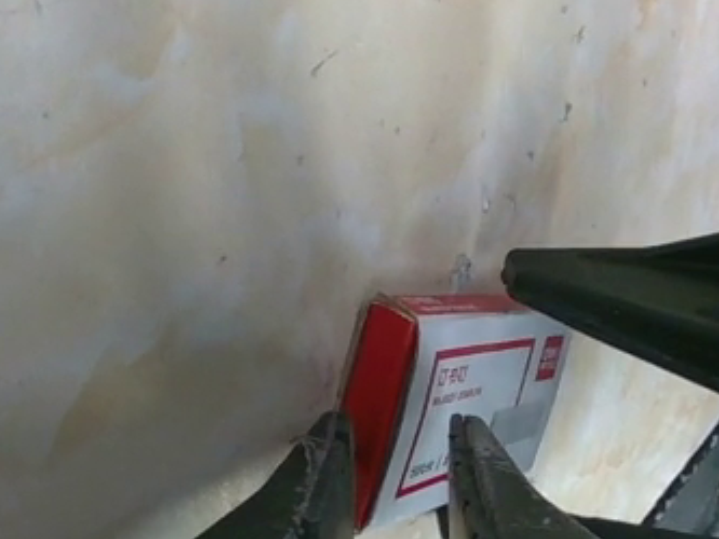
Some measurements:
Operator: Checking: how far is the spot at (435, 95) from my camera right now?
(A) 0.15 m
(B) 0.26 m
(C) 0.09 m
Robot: A
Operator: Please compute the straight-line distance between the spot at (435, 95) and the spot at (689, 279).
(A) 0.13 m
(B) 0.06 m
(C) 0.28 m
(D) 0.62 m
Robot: B
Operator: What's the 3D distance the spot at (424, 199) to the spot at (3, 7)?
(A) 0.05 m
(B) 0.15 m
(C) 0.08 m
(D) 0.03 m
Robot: C
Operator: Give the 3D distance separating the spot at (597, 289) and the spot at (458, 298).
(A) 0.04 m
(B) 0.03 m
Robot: B
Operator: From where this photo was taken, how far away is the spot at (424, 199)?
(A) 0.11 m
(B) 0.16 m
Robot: B
